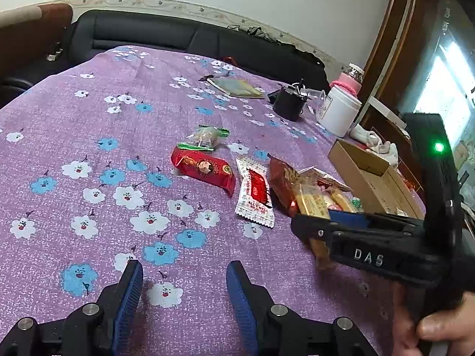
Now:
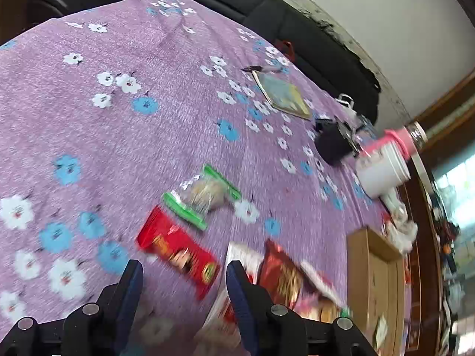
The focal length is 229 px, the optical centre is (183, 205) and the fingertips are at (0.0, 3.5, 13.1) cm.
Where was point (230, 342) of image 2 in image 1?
[267, 219]
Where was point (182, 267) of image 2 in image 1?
[208, 169]
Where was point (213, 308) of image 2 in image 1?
[241, 190]
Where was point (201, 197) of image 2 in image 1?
[203, 138]
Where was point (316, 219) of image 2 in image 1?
[295, 148]
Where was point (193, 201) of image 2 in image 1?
[199, 141]
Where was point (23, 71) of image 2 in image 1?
[48, 104]
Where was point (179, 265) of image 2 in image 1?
[205, 168]
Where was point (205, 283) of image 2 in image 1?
[228, 174]
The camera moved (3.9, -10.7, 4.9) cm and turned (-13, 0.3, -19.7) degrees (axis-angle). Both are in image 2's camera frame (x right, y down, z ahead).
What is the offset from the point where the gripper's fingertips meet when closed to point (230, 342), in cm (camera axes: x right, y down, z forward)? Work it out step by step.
Same point in image 1: (267, 219)
Lens distortion: too large to triangulate
Depth by eye ≈ 14.5 cm
Right of the camera ≈ 3.5 cm
Down from the camera ≈ 10.2 cm
Offset = (right, down, depth) - fingertips = (3.5, 10.2, 14.5) - (0.0, 3.5, 13.1) = (3.5, 6.7, 1.4) cm
Between the fingers? no
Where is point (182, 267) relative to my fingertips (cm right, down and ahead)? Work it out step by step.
Same point in image 1: (208, 169)
Lens distortion: small
Without the rotation = (208, 169) rotated by (13, -0.3, 19.7) degrees = (229, 125)
Disparity in y = 125 - 267 = -142 px
Pixels from centre = 125 - 205 = -80 px
Depth = (focal length × move down - pixels from centre × move ahead) / disparity = (229 × (-10.7) - (-80) × 4.9) / (-142) = (-2450.3 - (-392)) / (-142) = -2058.3 / (-142) = 14.5 cm
Right of the camera = (x - centre x) × depth / focal length = (182 - 183) × 14.5 / 229 = -0.1 cm
Down from the camera = (y - centre y) × depth / focal length = (267 - 205) × 14.5 / 229 = 3.9 cm
Offset = (right, down, depth) - fingertips = (-0.1, 3.9, 14.5) - (0.0, 3.5, 13.1) = (-0.1, 0.4, 1.4) cm
Between the fingers? maybe
